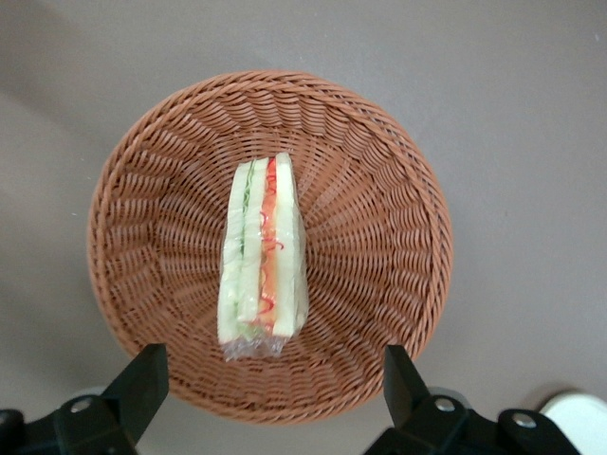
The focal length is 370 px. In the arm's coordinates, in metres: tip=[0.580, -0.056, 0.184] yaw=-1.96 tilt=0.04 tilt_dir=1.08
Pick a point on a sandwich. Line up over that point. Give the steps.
Sandwich: at (262, 256)
Spot straight below the gripper: (290, 297)
Gap right in the image ≈ -0.019 m
Gap up in the image ≈ 0.023 m
Image right, in the arm's axes = (cos(yaw), sin(yaw)) = (cos(-1.96), sin(-1.96)) = (-0.379, -0.925)
Image up, in the arm's axes = (-sin(yaw), cos(yaw)) = (0.925, -0.379)
Move = gap right × image right + gap up × image up = -0.019 × (-0.379, -0.925) + 0.023 × (0.925, -0.379) = (0.028, 0.009) m
Target = tip + move = (0.580, -0.056) + (0.028, 0.009) = (0.608, -0.047) m
Length of the move = √(0.028² + 0.009²) = 0.029 m
Lined up before the move (within 0.02 m)? 0.029 ≥ 0.02, so no
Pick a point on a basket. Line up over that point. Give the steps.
Basket: at (388, 236)
Spot straight below the gripper: (290, 297)
Gap right in the image ≈ 0.081 m
Gap up in the image ≈ 0.021 m
Image right, in the arm's axes = (cos(yaw), sin(yaw)) = (cos(-1.96), sin(-1.96)) = (-0.379, -0.925)
Image up, in the arm's axes = (-sin(yaw), cos(yaw)) = (0.925, -0.379)
Move = gap right × image right + gap up × image up = 0.081 × (-0.379, -0.925) + 0.021 × (0.925, -0.379) = (-0.011, -0.083) m
Target = tip + move = (0.580, -0.056) + (-0.011, -0.083) = (0.569, -0.139) m
Length of the move = √((-0.011)² + (-0.083)²) = 0.084 m
Lined up before the move (within 0.02 m)? 0.084 ≥ 0.02, so no
